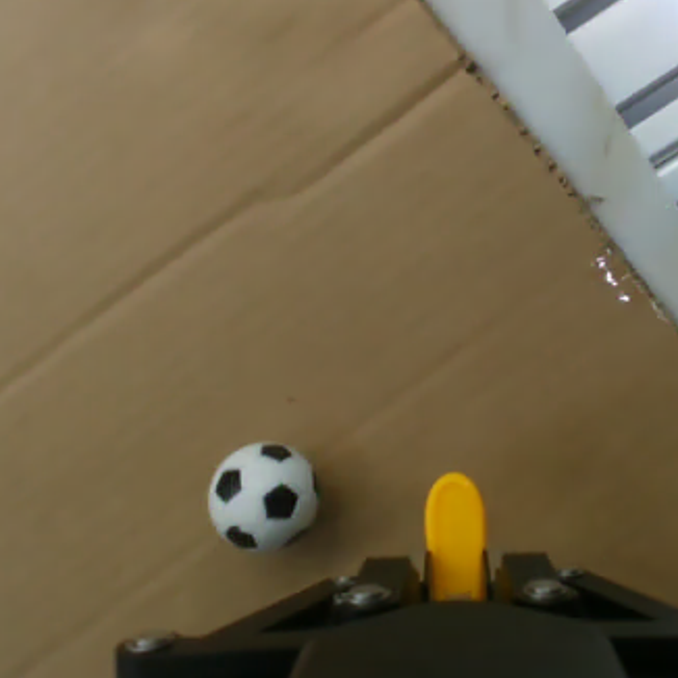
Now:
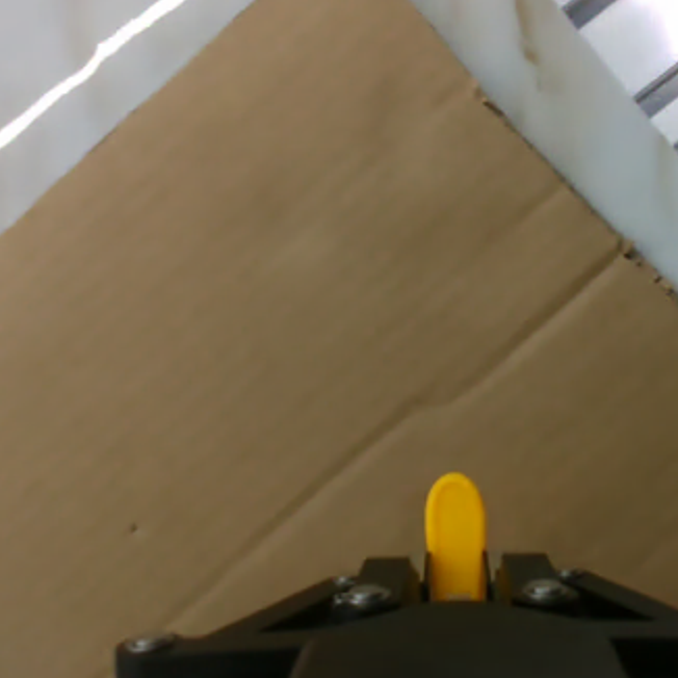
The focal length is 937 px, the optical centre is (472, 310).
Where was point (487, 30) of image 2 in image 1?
out of view
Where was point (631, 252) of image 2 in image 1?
[472, 67]
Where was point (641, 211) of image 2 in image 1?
[487, 29]
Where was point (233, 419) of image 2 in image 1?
[81, 199]
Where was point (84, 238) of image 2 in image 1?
out of view
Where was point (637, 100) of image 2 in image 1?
out of view
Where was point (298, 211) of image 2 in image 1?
[155, 1]
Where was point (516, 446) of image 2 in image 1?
[347, 244]
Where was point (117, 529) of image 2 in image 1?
out of view
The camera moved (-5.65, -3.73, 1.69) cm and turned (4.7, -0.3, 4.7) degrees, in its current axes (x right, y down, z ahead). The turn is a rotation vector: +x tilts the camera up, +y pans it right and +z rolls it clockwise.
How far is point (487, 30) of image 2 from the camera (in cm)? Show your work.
Match in image 1: out of view, so can't triangulate
Depth by eye ≈ 32.2 cm
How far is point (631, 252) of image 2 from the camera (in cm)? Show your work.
Match in image 1: (472, 67)
Lens distortion: small
With the camera's turn undone = (472, 67) rotated by (-4.7, 0.3, -4.7) degrees = (460, 148)
Parallax in x = 460 - 631 = -171 px
Pixels from centre = 460 - 472 = -12 px
Depth = (focal length × move right - pixels from centre × move ahead) / parallax = (937 × (-5.65) - (-12) × 1.69) / (-171) = (-5294.05 - (-20.28)) / (-171) = -5273.77 / (-171) = 30.8 cm
